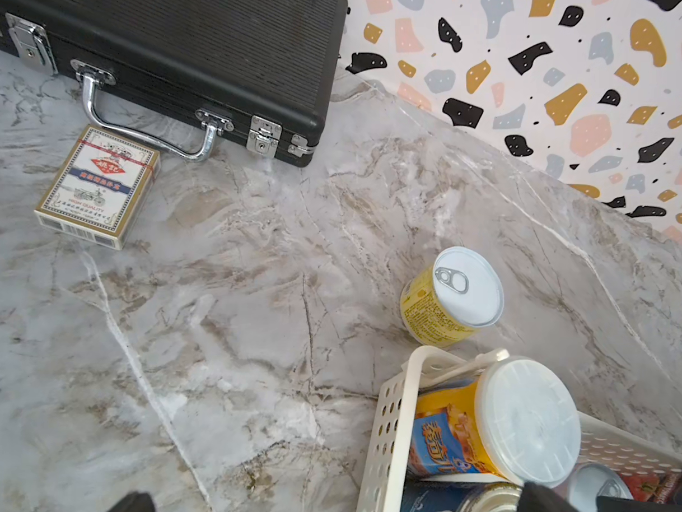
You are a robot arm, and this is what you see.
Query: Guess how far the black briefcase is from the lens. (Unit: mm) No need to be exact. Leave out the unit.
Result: 338
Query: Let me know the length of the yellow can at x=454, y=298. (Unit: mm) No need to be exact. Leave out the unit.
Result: 95
